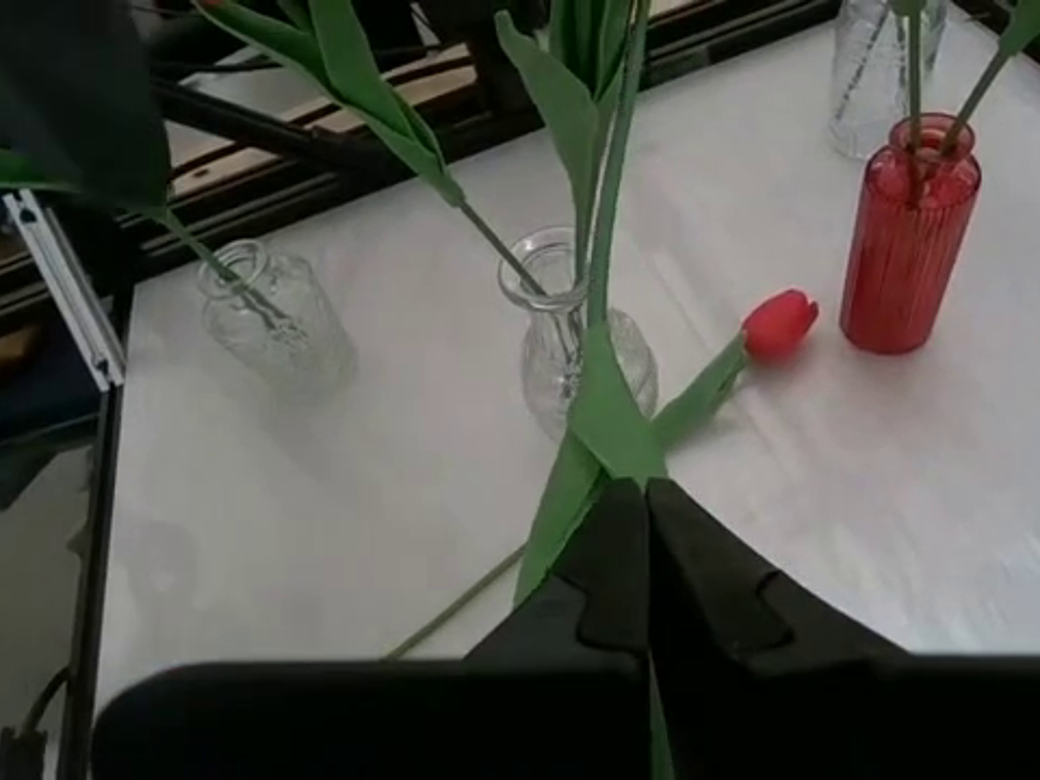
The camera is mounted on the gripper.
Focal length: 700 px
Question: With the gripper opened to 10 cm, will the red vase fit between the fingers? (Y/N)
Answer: Y

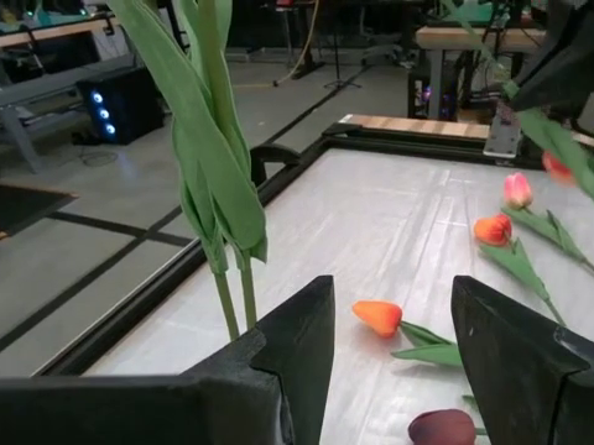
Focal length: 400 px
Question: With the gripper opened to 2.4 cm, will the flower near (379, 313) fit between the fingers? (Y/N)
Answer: N

